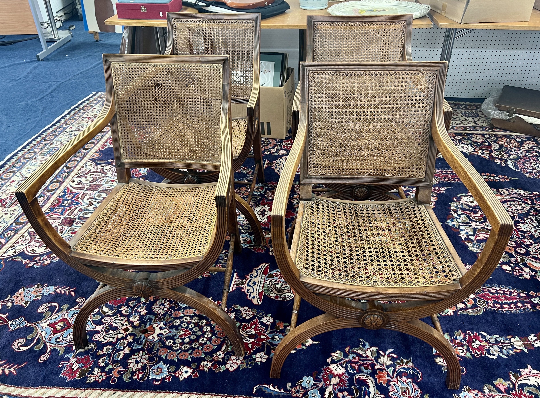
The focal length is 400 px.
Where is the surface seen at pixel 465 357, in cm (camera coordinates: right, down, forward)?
(69, 56, 140)

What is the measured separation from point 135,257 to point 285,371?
0.64 metres

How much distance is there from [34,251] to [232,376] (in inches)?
46.8

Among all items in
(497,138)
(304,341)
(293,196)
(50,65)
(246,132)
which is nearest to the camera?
(304,341)

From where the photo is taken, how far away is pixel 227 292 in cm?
154

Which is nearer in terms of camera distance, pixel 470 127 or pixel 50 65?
pixel 470 127

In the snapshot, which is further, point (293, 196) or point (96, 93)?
point (96, 93)

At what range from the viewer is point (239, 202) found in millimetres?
1771

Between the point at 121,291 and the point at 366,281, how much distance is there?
0.81m

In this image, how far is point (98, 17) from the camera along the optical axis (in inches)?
195

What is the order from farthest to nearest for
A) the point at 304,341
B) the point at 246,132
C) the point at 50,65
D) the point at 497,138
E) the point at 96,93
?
1. the point at 50,65
2. the point at 96,93
3. the point at 497,138
4. the point at 246,132
5. the point at 304,341

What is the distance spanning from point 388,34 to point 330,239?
1.28 m

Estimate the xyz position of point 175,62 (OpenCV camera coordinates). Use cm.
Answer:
(-36, -52, 150)

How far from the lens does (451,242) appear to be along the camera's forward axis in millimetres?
1648

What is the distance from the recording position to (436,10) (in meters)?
2.58

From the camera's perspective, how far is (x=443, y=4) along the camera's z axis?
2471 mm

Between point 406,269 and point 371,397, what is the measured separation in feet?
1.49

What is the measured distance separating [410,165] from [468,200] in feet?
3.05

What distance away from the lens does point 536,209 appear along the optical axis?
2096 millimetres

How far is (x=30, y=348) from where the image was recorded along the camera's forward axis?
146 centimetres

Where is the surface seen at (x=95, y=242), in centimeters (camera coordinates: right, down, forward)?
(-58, 14, 132)

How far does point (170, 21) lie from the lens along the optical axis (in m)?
2.09
